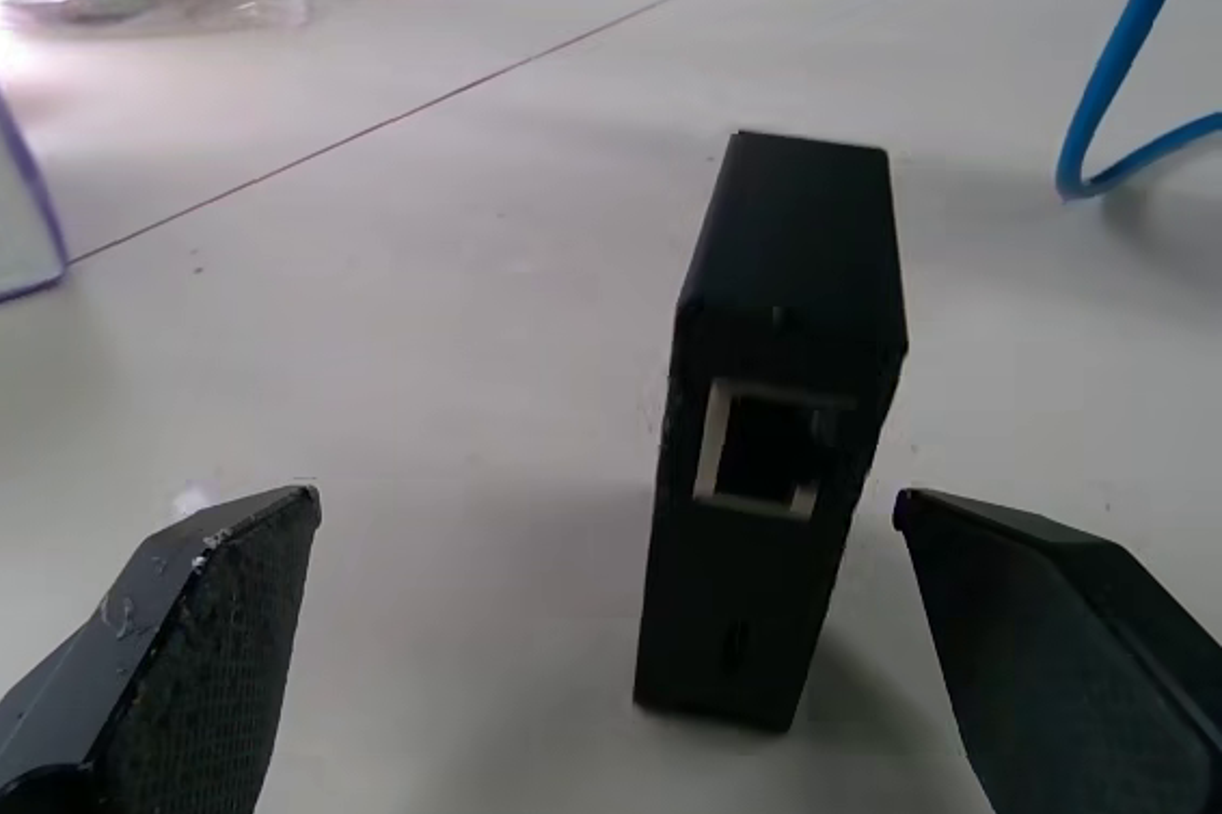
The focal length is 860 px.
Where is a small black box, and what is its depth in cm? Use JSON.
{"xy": [786, 357], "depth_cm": 7.6}
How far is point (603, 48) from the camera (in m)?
0.335
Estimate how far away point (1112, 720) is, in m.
0.064
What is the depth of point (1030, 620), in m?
0.075
